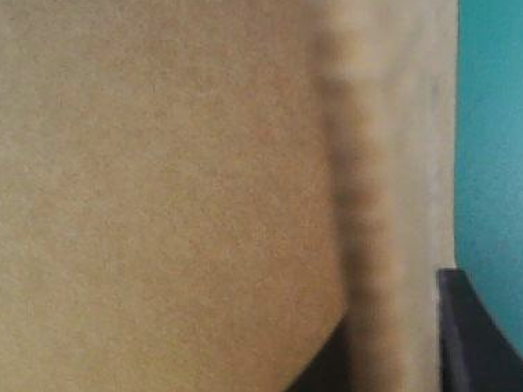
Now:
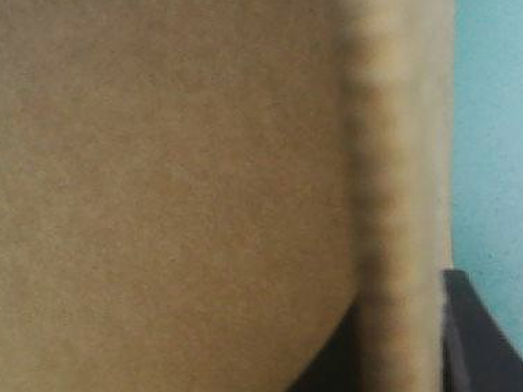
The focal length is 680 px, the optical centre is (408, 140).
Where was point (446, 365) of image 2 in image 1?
on the gripper
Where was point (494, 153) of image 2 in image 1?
out of view
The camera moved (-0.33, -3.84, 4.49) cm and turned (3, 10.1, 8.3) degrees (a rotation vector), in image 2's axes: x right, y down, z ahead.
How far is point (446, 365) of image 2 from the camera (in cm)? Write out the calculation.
In image 1: it moves with the camera, so can't triangulate
Depth ≈ 9.0 cm
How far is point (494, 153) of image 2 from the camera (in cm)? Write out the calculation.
In image 1: out of view, so can't triangulate
Depth ≈ 37.8 cm
